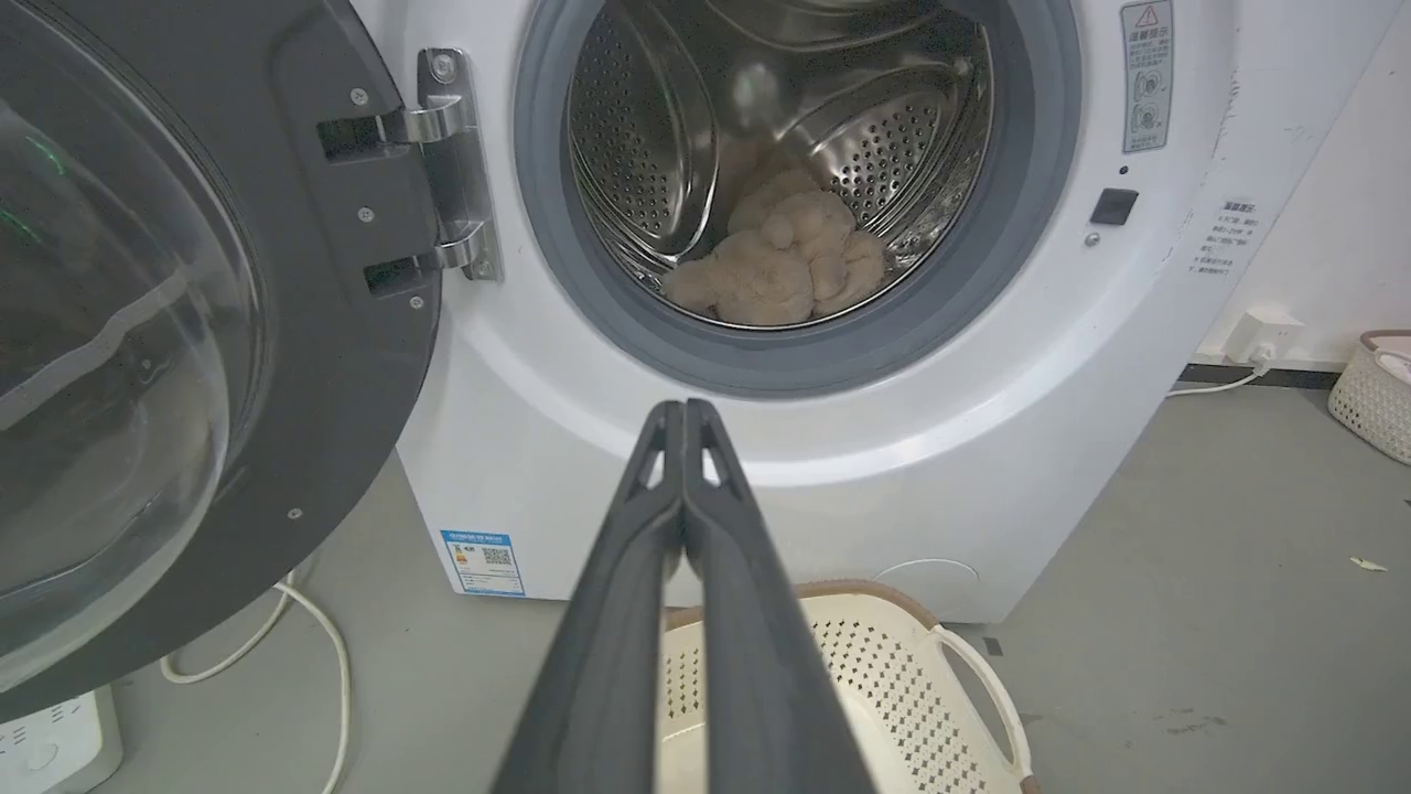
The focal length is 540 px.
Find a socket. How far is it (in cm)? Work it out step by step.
Pixel: (1266, 326)
Edges: (1246, 363), (1279, 310)
Span in pixels = √((1279 - 1246)² + (363 - 310)²) = 62 px
Real span ≈ 10.8 cm
Depth = focal length · real span / span in pixels = 540 · 10.8 / 62 = 94.1 cm
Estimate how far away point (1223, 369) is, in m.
0.98
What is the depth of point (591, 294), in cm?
38.3
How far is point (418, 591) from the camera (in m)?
0.62
